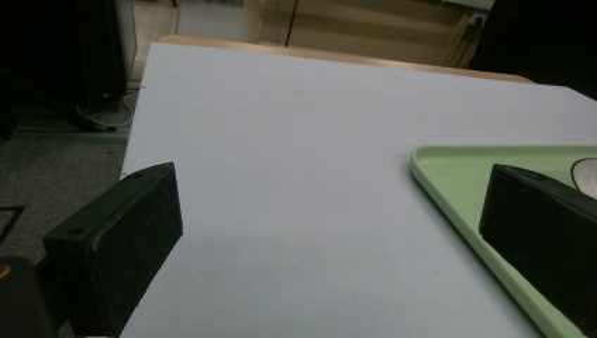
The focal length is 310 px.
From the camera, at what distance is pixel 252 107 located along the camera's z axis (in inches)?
11.63

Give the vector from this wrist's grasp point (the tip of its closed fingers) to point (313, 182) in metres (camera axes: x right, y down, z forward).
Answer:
(0.001, 0.002, 0.119)

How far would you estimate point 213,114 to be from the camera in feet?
0.90

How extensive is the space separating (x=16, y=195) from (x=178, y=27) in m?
1.77

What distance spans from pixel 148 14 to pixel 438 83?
8.552 ft

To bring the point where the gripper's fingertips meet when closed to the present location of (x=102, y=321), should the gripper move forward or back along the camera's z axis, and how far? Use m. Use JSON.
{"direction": "back", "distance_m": 0.056}

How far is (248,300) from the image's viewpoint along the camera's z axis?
15.6 centimetres

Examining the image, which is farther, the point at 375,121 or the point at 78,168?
the point at 78,168

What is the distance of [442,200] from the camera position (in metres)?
0.23

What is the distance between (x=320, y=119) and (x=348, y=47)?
1.46 meters

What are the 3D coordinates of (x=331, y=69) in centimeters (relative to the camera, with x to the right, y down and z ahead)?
(4.6, -13.8, 42.4)

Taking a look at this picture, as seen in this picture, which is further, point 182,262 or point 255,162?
point 255,162

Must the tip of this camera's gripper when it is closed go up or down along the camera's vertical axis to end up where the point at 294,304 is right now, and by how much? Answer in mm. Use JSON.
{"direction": "down", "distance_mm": 63}

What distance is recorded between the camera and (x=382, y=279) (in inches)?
7.09

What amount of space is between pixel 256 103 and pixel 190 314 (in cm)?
20.8

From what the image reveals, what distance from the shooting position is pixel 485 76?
663 mm

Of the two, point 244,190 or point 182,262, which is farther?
point 244,190

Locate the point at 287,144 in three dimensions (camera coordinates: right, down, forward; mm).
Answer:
(-9, -21, 264)

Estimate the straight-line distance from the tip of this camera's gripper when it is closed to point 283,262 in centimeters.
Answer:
8.0

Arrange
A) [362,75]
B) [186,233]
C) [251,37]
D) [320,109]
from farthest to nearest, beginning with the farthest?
[251,37]
[362,75]
[320,109]
[186,233]

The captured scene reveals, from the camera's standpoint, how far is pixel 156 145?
231mm

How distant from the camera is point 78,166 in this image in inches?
43.24

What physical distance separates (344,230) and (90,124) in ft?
4.53

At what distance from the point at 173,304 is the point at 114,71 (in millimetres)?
1434

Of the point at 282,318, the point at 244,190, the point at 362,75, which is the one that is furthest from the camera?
the point at 362,75

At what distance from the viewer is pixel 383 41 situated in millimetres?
1654

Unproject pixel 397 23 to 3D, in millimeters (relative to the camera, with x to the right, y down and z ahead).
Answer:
(520, -767, 1597)
